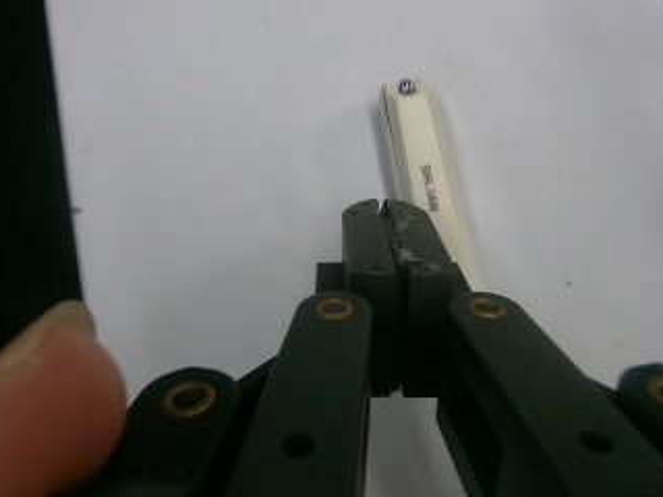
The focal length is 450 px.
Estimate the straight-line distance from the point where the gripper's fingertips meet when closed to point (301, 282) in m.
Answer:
0.022

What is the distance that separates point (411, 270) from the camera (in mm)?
78

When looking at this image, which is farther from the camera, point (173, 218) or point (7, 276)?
point (7, 276)

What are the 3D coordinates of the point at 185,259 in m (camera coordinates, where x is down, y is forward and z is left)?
(0.003, 0.122, 0.039)

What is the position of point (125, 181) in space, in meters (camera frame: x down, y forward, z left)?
(-0.019, 0.132, 0.059)

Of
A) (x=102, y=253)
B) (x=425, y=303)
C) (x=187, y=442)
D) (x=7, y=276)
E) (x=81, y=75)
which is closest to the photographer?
(x=187, y=442)

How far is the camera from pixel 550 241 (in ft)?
0.369

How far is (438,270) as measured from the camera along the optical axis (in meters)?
0.078

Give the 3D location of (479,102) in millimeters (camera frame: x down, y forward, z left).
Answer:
(-42, 127, -43)

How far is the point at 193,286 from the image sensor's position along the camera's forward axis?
0.391ft

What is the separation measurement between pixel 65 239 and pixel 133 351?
41 millimetres

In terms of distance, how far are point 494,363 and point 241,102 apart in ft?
0.353

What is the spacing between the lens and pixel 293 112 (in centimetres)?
13.3

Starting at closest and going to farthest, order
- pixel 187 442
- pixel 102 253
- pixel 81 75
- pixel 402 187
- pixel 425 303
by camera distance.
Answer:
1. pixel 187 442
2. pixel 425 303
3. pixel 402 187
4. pixel 102 253
5. pixel 81 75

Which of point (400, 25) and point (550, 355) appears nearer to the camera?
point (550, 355)

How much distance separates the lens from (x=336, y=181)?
0.124 m

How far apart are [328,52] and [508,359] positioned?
111 millimetres

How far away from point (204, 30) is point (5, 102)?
0.119m

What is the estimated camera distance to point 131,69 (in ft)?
0.474

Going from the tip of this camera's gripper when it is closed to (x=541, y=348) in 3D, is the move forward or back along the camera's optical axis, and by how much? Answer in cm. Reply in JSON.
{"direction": "back", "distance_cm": 4.9}

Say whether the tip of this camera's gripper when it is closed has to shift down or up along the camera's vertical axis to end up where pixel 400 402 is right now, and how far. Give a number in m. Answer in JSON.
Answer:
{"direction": "down", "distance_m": 0.030}

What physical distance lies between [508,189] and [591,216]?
0.022 meters

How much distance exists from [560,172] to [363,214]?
5.9cm

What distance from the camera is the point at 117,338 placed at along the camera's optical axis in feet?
0.384

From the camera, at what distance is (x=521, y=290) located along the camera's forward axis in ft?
0.359

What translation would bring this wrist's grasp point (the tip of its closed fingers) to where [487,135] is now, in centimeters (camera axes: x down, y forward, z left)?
(-3.8, 1.2, -3.0)

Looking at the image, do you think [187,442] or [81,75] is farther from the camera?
[81,75]
